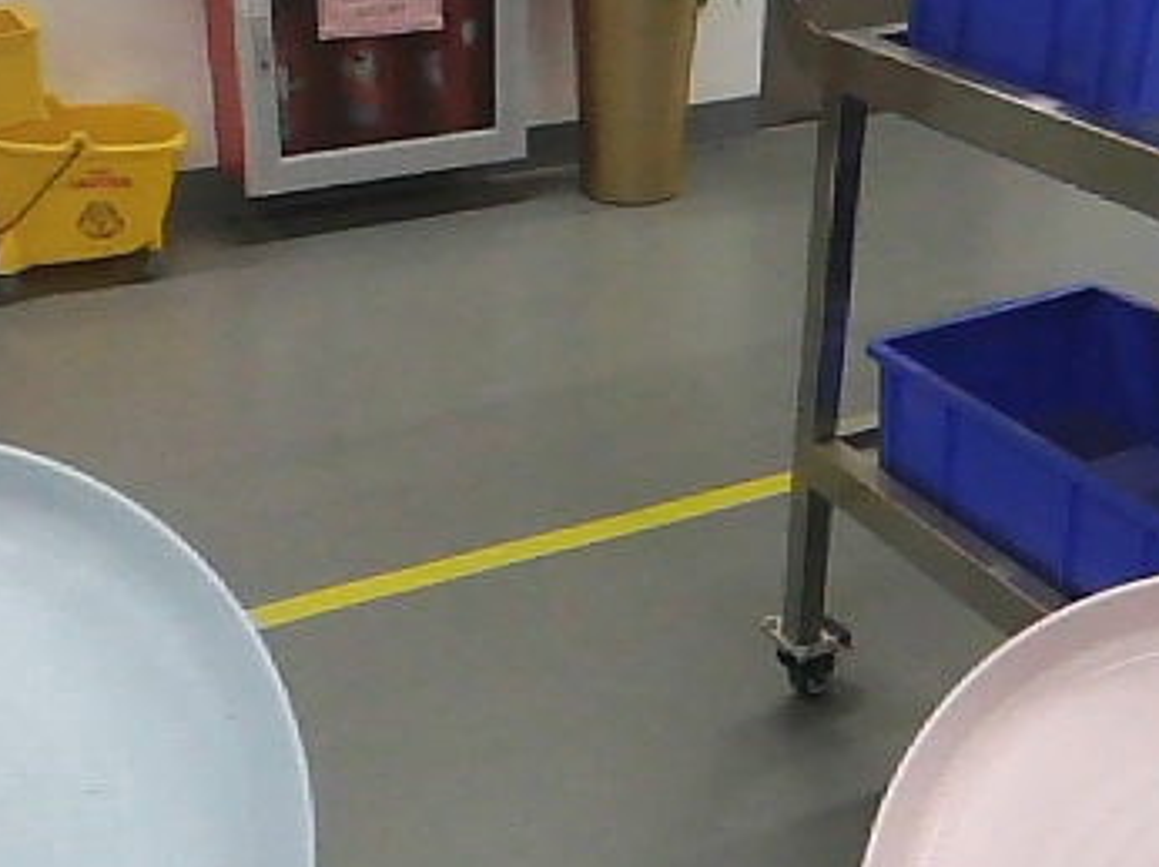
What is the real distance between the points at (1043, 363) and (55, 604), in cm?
178.8
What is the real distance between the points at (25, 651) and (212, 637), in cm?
4.1
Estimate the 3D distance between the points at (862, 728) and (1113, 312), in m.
0.615
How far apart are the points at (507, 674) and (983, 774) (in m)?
1.869
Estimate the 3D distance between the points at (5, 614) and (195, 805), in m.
0.060
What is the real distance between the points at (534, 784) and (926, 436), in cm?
63.6
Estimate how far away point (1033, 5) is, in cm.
163.6
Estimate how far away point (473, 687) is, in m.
2.225
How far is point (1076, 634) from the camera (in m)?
0.387
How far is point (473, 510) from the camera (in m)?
2.607
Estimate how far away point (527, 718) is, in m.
2.125
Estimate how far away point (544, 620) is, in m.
2.292
